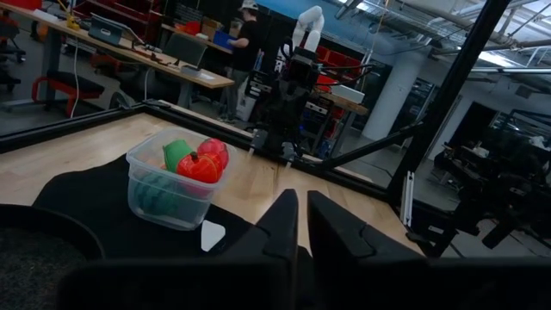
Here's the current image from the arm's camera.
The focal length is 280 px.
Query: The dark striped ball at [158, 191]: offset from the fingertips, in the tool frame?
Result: Left 6.1 inches, down 3.8 inches, forward 8.0 inches
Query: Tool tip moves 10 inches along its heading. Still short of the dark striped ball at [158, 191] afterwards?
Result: Nope
